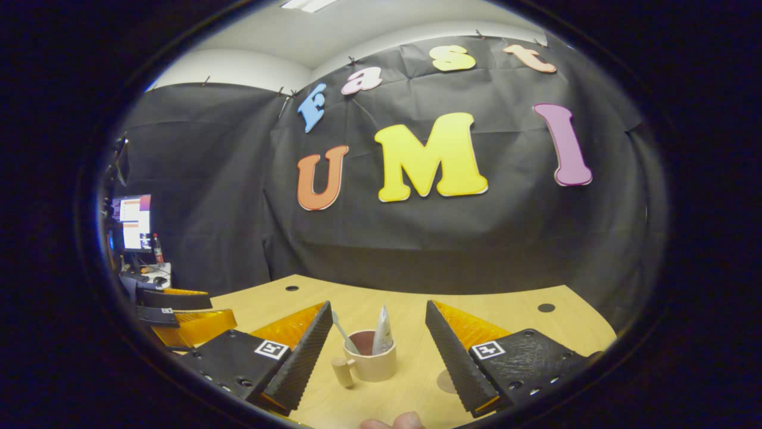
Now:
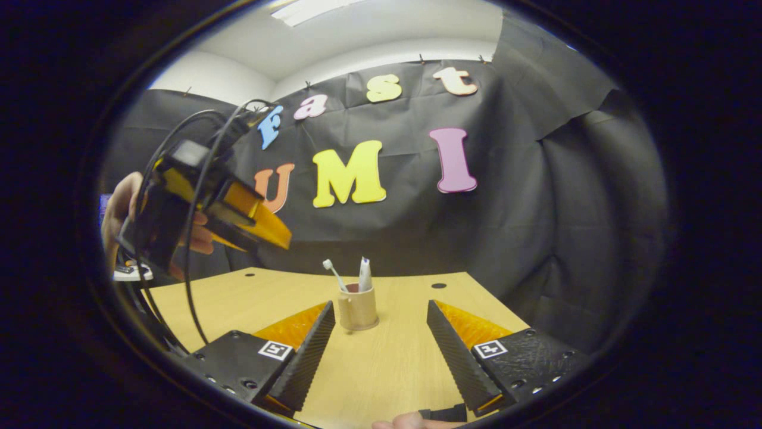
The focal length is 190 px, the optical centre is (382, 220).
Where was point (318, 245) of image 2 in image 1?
[389, 254]
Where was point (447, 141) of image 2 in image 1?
[556, 119]
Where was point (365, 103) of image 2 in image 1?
[434, 72]
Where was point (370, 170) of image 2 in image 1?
[462, 151]
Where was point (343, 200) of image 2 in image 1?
[423, 192]
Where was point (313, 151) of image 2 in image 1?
[374, 128]
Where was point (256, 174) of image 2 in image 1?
[300, 162]
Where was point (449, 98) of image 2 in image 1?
[532, 73]
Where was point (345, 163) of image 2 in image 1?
[423, 141]
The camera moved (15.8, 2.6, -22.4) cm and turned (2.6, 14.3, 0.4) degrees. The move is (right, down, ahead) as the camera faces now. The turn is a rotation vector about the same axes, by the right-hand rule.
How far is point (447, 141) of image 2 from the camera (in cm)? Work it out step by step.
In image 1: (556, 119)
Lens distortion: too large to triangulate
Estimated depth ≈ 66.1 cm
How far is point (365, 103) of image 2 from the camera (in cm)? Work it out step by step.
In image 1: (434, 72)
Lens distortion: too large to triangulate
Estimated depth ≈ 83.3 cm
